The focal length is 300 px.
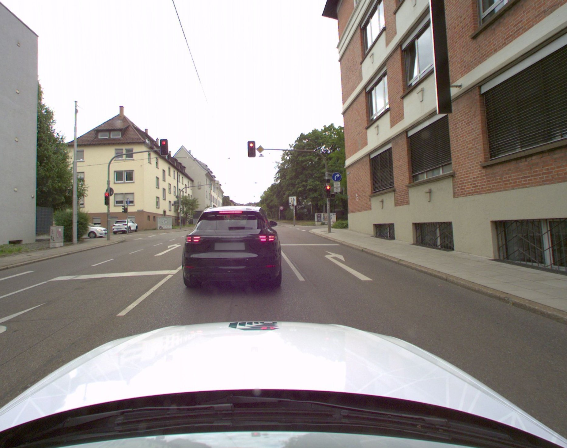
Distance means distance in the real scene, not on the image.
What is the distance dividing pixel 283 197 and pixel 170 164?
796 inches

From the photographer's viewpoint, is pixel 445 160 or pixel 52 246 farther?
pixel 52 246

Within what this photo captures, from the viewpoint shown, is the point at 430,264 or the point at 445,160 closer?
the point at 430,264

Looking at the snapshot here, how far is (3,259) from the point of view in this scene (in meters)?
10.3

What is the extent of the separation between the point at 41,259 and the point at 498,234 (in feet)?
50.2

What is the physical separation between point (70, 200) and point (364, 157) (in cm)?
1986

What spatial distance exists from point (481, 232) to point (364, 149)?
30.3 ft

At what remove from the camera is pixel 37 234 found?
17.2 m

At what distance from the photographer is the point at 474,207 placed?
929 centimetres

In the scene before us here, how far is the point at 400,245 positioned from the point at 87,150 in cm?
3858

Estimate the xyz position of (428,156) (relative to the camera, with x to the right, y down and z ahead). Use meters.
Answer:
(5.23, -2.49, 11.59)

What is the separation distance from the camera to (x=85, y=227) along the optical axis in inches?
680

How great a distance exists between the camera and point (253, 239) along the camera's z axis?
5.47 metres

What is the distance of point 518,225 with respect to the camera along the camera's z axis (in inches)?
330

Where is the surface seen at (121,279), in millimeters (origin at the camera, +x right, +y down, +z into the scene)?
(-3887, 1304, 6734)

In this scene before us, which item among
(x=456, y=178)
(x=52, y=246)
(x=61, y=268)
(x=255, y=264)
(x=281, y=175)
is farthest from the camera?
(x=281, y=175)

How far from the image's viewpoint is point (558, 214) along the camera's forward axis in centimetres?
697

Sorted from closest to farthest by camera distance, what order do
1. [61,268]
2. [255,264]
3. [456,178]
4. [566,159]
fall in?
[255,264], [566,159], [61,268], [456,178]

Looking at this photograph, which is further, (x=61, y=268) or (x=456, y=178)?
(x=456, y=178)

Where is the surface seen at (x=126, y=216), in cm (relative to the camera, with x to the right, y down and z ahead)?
(-2001, -97, 3528)

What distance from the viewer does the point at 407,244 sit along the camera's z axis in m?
12.1

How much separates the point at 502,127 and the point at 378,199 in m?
7.54

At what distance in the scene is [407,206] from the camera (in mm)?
12936
